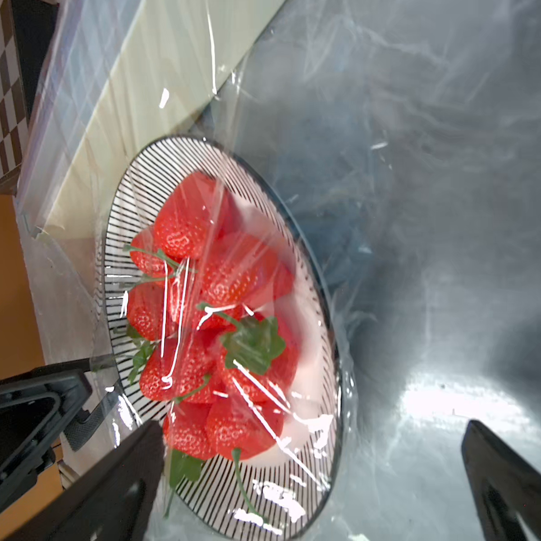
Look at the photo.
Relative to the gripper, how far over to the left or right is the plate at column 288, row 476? 1.2 centimeters to the left, roughly.
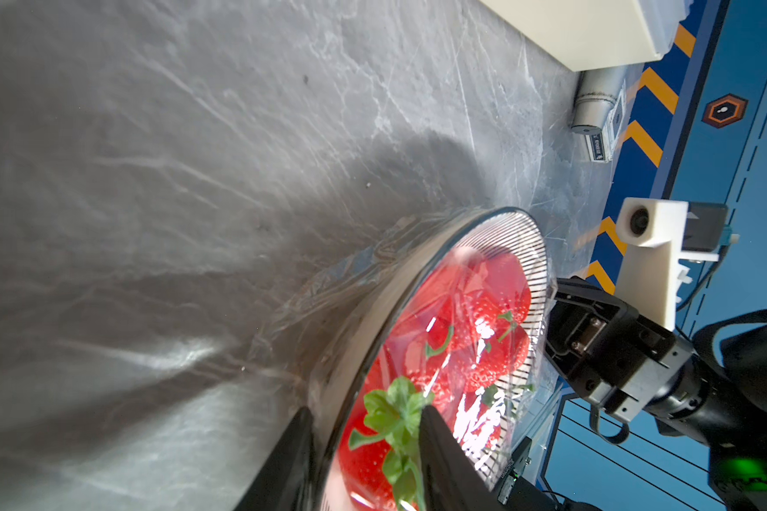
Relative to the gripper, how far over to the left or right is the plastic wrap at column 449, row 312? 3.4 centimeters to the right, roughly.
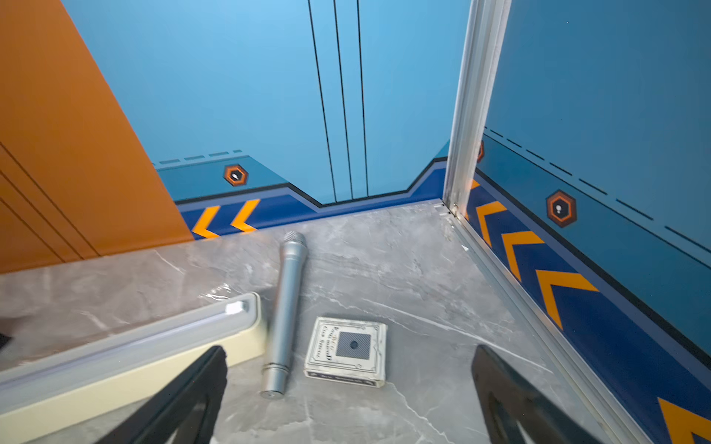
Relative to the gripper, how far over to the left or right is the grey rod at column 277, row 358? 8.5 centimeters to the left, roughly.
